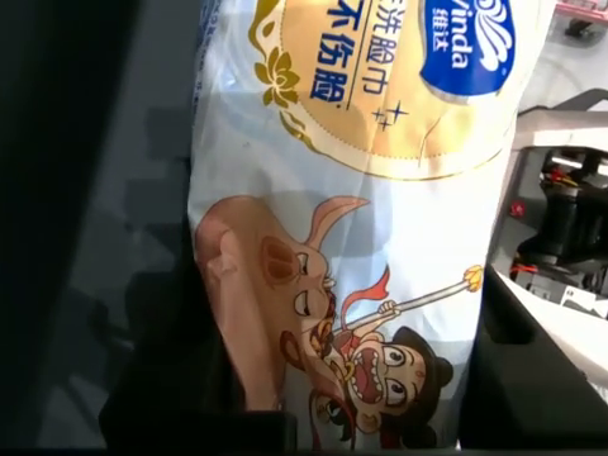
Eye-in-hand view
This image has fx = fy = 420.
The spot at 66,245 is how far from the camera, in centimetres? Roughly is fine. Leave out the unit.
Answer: 20
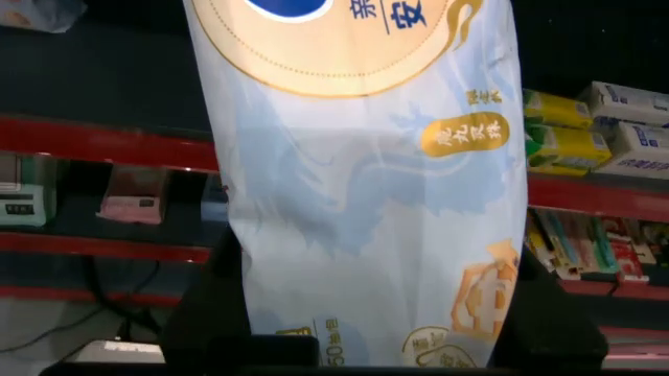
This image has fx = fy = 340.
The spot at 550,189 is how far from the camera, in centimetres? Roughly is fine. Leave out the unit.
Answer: 41
